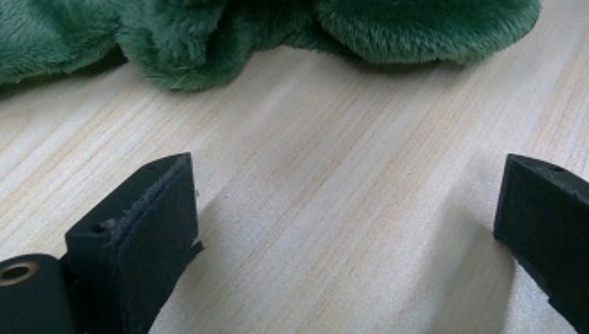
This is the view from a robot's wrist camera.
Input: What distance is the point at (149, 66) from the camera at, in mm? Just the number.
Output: 115
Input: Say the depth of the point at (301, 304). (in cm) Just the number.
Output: 9.6
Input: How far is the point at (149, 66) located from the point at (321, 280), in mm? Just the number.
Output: 78
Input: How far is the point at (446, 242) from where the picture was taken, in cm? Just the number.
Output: 10.0
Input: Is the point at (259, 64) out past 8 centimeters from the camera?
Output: yes
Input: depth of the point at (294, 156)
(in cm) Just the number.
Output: 11.3
